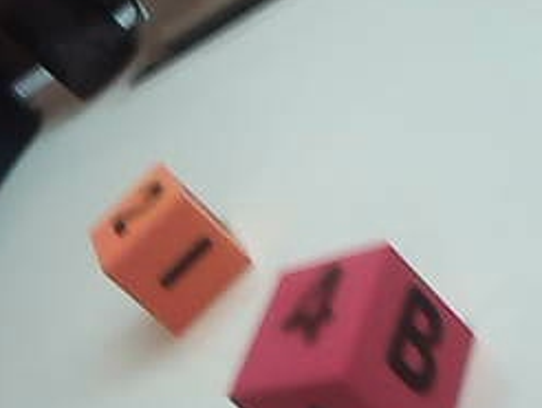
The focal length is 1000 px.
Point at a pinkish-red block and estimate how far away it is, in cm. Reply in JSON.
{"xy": [358, 358], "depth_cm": 29.4}
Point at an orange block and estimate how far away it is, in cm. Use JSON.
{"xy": [161, 248], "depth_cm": 45.8}
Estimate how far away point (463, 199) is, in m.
0.398
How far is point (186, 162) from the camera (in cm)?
62.3
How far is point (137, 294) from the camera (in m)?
0.461
